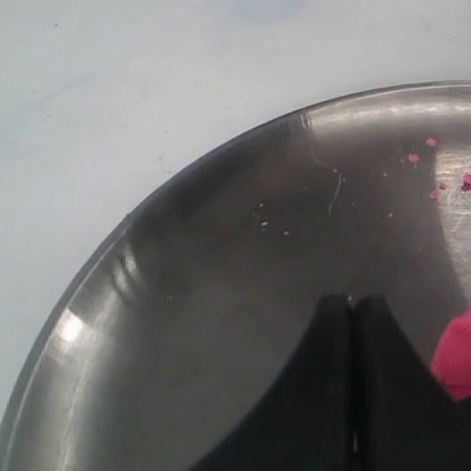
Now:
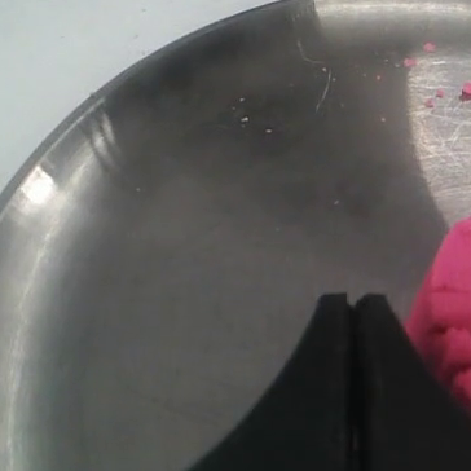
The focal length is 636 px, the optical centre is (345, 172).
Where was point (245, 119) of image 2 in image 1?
[264, 224]
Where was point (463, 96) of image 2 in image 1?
[465, 186]
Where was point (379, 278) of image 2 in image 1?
hidden
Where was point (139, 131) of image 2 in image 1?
[169, 244]
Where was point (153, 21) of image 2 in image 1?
[180, 137]
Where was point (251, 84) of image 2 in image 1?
[269, 191]
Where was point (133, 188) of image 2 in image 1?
[166, 297]
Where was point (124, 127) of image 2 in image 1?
[156, 242]
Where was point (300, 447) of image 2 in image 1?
on the gripper
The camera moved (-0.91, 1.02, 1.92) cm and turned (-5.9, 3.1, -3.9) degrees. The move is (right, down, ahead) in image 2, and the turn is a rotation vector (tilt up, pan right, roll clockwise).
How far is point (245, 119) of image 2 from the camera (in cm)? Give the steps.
In image 1: (264, 224)
Lens distortion: small
Corrected for the turn = (264, 224) rotated by (5.9, -3.1, 3.9) degrees = (228, 152)
Disparity in y = 152 - 119 = 33 px
Pixels from centre = 152 - 172 = -20 px
Depth = (focal length · move down - pixels from centre · move ahead) / disparity = (636 · 1.02 - (-20) · 1.92) / 33 = (648.72 - (-38.4)) / 33 = 687.12 / 33 = 20.8 cm
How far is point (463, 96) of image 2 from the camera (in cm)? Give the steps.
In image 1: (465, 186)
Lens distortion: small
Corrected for the turn = (465, 186) rotated by (5.9, -3.1, 3.9) degrees = (431, 128)
Disparity in x = 431 - 463 = -32 px
Pixels from centre = 431 - 345 = 86 px
Depth = (focal length · move right - pixels from centre · move ahead) / disparity = (636 · (-0.91) - 86 · 1.92) / (-32) = (-578.76 - 165.12) / (-32) = -743.88 / (-32) = 23.2 cm
